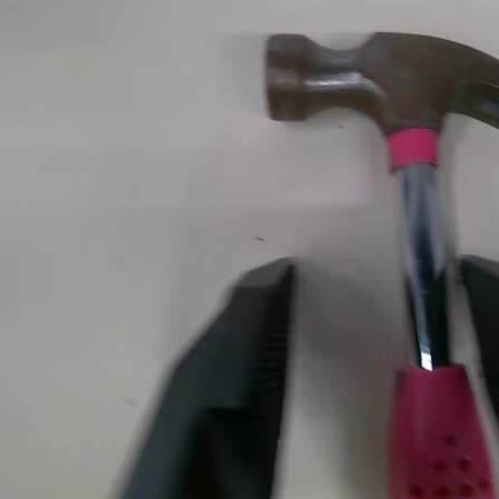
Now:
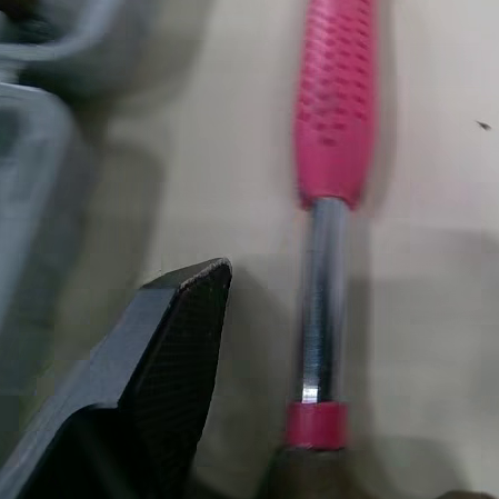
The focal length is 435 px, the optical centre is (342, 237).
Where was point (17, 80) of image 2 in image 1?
out of view
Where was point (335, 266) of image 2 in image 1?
moved
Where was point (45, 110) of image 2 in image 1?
out of view
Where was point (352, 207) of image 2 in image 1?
moved
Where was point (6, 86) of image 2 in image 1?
out of view
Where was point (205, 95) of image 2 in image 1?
out of view
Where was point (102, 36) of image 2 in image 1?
out of view
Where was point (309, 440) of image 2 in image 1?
moved
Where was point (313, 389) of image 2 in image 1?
moved
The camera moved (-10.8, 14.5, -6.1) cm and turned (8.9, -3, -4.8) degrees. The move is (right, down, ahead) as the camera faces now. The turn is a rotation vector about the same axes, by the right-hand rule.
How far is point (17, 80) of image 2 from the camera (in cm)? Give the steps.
Match in image 1: out of view, so can't triangulate
Estimated depth ≈ 9.8 cm
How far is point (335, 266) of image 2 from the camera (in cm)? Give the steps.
Match in image 1: it moved, so can't triangulate
Estimated depth ≈ 9.9 cm
